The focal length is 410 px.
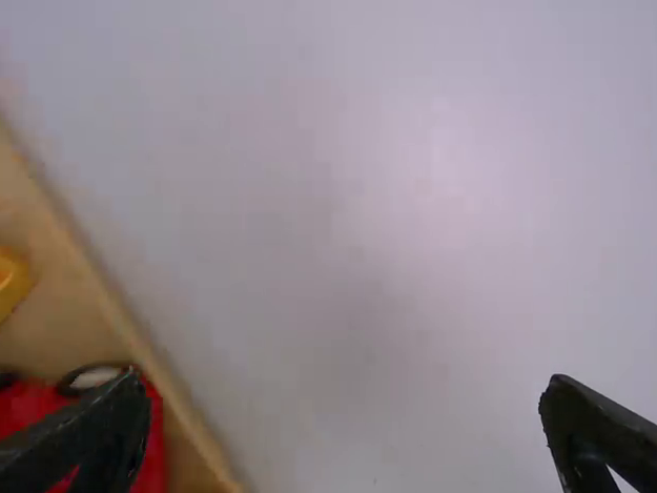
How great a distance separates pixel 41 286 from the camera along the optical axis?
0.596 ft

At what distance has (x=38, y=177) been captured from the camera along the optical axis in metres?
0.178

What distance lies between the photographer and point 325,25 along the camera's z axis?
0.175 m

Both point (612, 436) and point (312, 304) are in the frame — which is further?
point (312, 304)

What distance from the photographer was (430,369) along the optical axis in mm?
192

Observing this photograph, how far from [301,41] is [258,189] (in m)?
0.066

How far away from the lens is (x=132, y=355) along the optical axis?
0.185 meters

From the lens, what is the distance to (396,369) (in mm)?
192

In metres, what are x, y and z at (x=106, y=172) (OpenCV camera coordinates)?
(-0.096, -0.032, 0.180)

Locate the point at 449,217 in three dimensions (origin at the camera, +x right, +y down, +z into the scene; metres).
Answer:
(0.055, -0.013, 0.184)

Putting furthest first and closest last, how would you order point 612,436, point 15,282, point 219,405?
1. point 219,405
2. point 15,282
3. point 612,436

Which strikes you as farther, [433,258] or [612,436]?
[433,258]

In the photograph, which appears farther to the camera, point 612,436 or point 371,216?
point 371,216

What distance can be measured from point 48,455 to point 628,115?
232 millimetres

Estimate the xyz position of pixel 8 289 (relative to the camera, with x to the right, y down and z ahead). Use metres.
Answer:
(-0.128, 0.017, 0.166)

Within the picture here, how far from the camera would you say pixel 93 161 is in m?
0.180

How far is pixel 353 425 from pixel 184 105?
6.46 inches

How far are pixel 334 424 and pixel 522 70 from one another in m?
0.182

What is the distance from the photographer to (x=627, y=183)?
183 millimetres

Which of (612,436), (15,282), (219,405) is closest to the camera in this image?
(612,436)

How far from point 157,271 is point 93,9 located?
113 millimetres

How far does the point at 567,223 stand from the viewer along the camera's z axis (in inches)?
7.29

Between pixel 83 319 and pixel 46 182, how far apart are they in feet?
0.201
